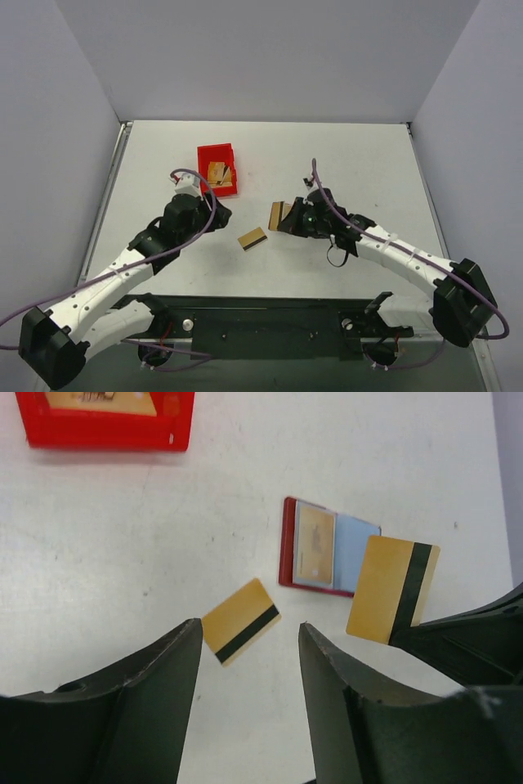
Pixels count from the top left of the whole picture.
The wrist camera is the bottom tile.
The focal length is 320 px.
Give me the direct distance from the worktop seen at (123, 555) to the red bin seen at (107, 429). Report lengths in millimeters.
100
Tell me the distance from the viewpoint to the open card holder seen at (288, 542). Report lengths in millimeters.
360
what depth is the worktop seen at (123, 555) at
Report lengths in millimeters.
278
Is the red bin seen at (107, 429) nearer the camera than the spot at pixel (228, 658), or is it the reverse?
red bin seen at (107, 429)
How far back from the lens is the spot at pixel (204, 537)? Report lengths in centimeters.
31.7
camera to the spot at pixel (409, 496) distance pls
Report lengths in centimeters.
48.6
